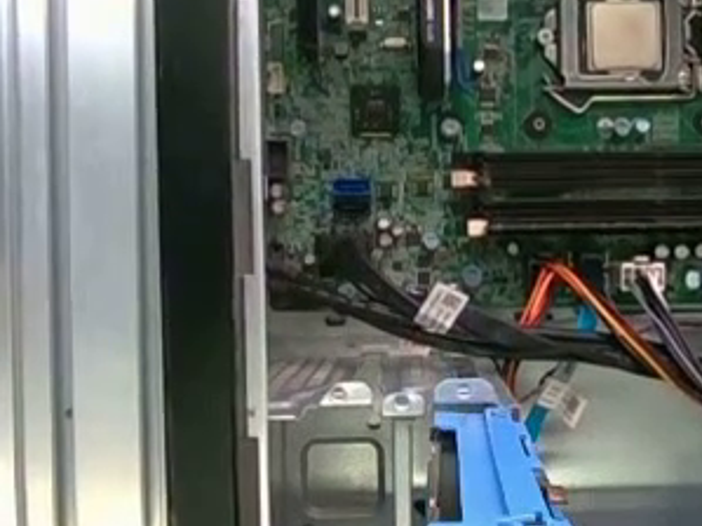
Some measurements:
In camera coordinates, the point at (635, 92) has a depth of 16 in.
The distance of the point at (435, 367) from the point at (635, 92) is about 6 in.
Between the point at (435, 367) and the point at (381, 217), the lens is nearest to the point at (435, 367).
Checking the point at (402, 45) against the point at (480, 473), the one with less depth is the point at (480, 473).
